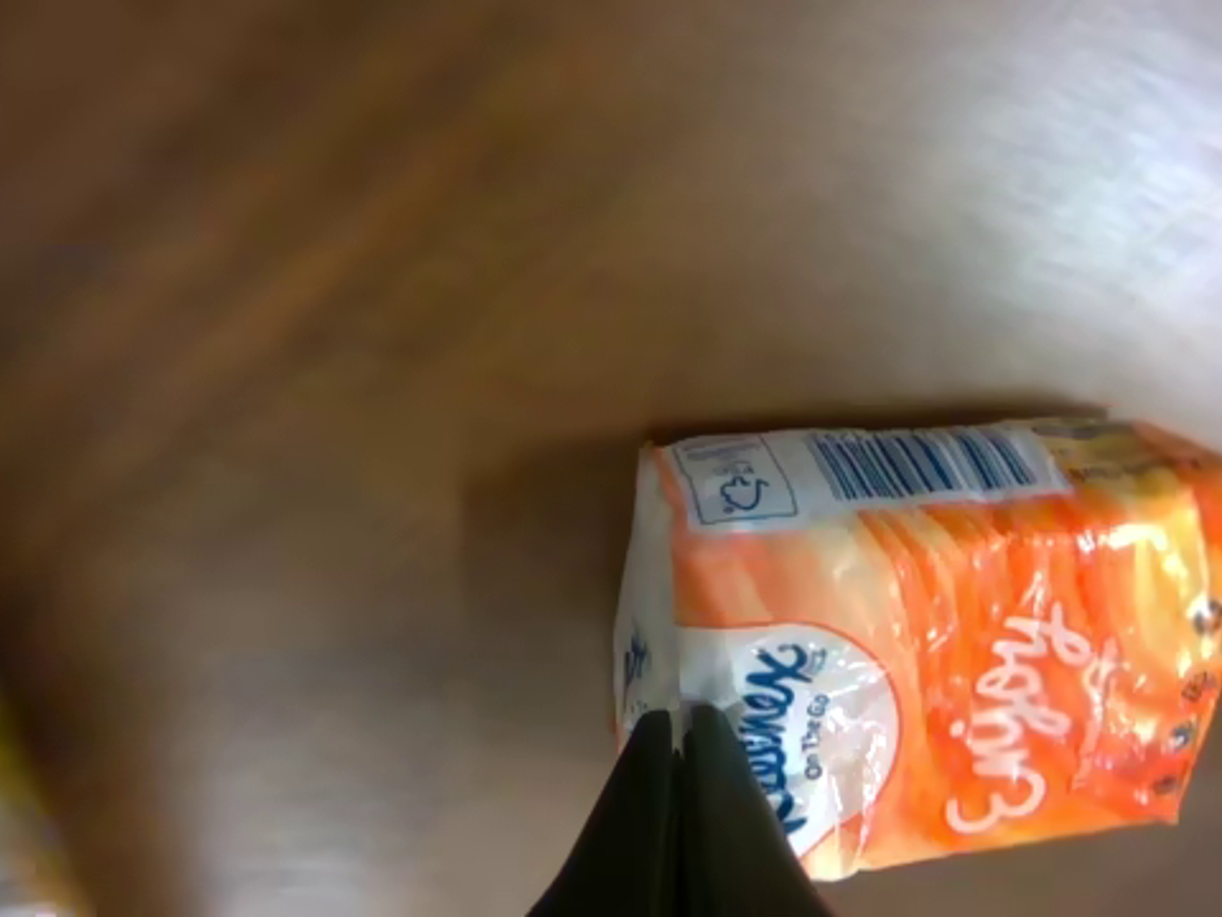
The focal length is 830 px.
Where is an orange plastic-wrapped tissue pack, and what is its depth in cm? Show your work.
Pixel: (1022, 638)
Opposite edges: (940, 427), (958, 852)
Apparent span = sqrt((958 - 940)^2 + (852 - 427)^2) = 425 px
True span: about 5.3 cm
Depth = focal length * true span / apparent span = 830 * 5.3 / 425 = 10.4 cm
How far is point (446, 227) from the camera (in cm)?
8.9
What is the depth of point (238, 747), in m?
0.106
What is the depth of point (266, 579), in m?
0.098
